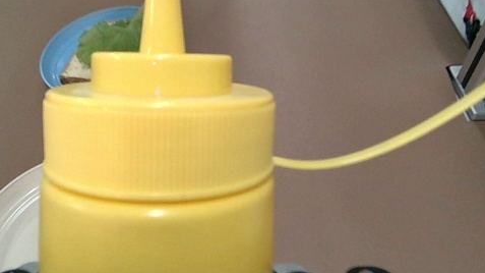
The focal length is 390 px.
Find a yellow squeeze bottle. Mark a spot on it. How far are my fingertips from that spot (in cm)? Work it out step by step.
Where the fingertips would meet: at (171, 240), depth ≈ 16.4 cm
Yellow squeeze bottle: at (157, 187), depth ≈ 8.2 cm
Ahead = object depth − fingertip depth = 8.2 − 16.4 = -8.2 cm
Right of the fingertips ≈ 0.2 cm
Down from the fingertips ≈ -4.1 cm
Distance = √(ahead² + right² + down²) = √((-8.2)² + 0.2² + (-4.1)²) = 9.2 cm
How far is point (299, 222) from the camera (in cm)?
37.5
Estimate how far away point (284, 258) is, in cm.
35.3
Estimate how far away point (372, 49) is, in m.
0.525
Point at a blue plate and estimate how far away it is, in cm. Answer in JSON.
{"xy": [58, 59], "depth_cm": 56.4}
